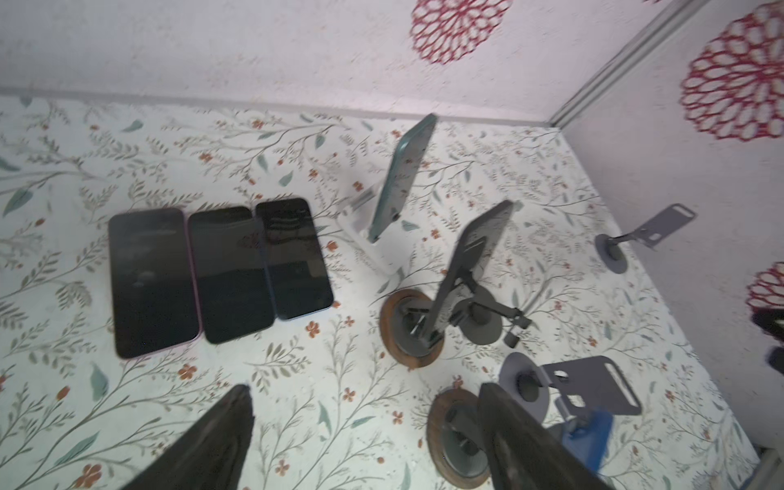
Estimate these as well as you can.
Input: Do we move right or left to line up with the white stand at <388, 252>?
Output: Right.
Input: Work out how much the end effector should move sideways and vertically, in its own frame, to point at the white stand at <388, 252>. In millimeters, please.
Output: 31 millimeters to the right, 100 millimeters down.
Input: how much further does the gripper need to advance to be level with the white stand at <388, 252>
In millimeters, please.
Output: 281 millimeters.
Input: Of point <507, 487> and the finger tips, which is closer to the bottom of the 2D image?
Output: Point <507, 487>.
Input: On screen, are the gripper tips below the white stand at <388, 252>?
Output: Yes.
